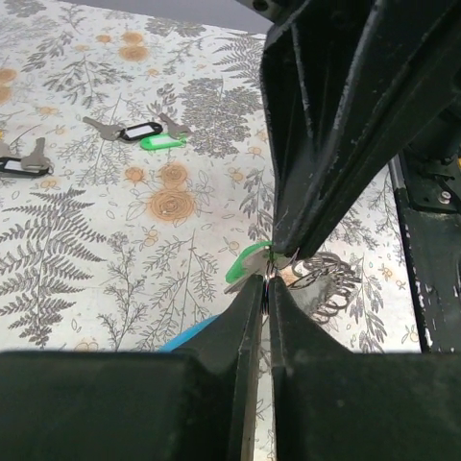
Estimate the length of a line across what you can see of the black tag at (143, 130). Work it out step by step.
True size: about 4.8 cm
Edge pixels: (119, 137), (161, 126)
Apparent size = sqrt((161 - 119)^2 + (137 - 126)^2) = 43 px
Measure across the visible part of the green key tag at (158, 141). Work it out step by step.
True size: about 4.8 cm
Edge pixels: (140, 144), (185, 138)
Apparent size = sqrt((185 - 140)^2 + (144 - 138)^2) = 45 px
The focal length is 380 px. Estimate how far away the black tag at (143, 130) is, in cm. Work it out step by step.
Depth = focal length * true size / apparent size = 380 * 4.8 / 43 = 42.4 cm
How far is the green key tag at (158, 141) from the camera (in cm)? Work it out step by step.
Depth = focal length * true size / apparent size = 380 * 4.8 / 45 = 40.5 cm
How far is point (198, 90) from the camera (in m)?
0.478
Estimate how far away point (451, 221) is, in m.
0.398
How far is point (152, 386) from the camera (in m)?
0.032
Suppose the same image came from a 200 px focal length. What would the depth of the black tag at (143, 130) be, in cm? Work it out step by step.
Depth = focal length * true size / apparent size = 200 * 4.8 / 43 = 22.3 cm
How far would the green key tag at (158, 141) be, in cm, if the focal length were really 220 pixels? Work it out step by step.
Depth = focal length * true size / apparent size = 220 * 4.8 / 45 = 23.5 cm
